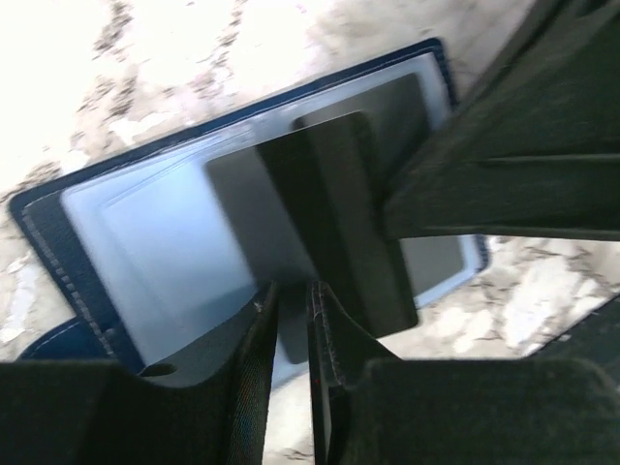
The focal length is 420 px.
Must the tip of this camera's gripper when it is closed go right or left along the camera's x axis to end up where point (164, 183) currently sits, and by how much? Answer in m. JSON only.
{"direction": "left", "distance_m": 0.041}

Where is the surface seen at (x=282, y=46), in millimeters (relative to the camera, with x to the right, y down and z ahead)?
(-10, -64, 145)

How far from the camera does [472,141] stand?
12.0cm

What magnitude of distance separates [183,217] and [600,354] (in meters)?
0.262

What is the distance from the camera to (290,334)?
0.522ft

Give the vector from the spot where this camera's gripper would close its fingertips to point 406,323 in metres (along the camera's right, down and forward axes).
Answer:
(0.045, 0.016, 0.021)

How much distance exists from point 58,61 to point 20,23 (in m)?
0.012

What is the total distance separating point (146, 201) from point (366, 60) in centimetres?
9.4

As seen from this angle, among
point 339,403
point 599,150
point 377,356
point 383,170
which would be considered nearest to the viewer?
point 339,403

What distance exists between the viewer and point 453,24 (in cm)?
16.9

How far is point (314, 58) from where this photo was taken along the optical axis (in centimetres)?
15.0

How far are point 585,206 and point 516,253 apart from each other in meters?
0.091

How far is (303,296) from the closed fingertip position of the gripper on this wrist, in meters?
0.010

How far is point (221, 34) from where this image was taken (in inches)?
5.38

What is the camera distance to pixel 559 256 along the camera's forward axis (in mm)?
223

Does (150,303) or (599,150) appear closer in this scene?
(599,150)

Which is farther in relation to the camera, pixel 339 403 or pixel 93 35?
pixel 93 35

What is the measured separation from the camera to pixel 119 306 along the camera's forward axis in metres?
0.137

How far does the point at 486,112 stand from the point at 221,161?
8.2cm

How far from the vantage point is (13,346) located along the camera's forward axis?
0.427ft

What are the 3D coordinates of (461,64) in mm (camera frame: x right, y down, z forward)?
(63, -70, 175)

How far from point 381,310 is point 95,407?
14.2 cm

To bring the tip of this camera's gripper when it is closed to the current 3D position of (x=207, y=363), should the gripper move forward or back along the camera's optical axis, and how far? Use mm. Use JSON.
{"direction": "back", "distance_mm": 73}

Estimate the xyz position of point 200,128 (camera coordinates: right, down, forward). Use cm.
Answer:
(-3.6, -3.4, 13.8)

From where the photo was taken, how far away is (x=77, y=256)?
13.0 centimetres

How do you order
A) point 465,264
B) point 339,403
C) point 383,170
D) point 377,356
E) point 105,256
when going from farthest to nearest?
point 465,264 > point 383,170 > point 105,256 > point 377,356 > point 339,403

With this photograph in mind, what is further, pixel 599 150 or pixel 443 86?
pixel 443 86
